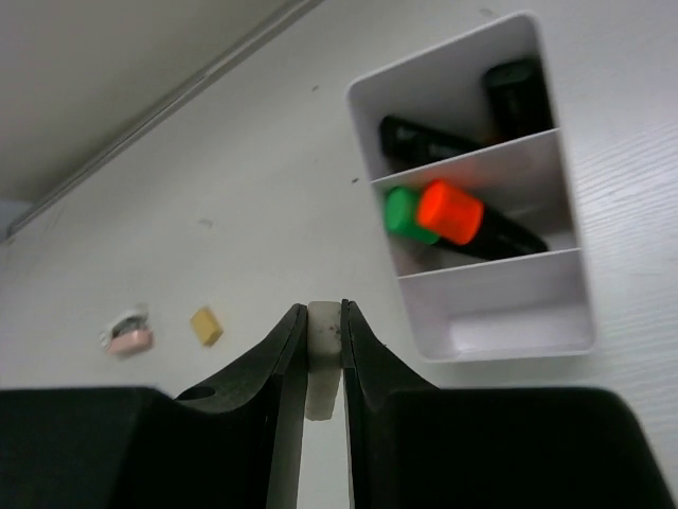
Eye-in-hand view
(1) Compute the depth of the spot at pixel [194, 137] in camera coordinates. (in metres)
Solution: 0.488 metres.
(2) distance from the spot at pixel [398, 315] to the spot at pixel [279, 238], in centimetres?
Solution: 14.2 centimetres.
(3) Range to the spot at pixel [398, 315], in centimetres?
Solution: 32.6 centimetres.
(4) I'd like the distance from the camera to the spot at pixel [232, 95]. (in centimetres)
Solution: 46.5 centimetres.
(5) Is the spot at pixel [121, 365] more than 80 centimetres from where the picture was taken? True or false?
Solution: False.
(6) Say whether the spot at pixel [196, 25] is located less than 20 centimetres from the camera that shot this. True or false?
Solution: False.
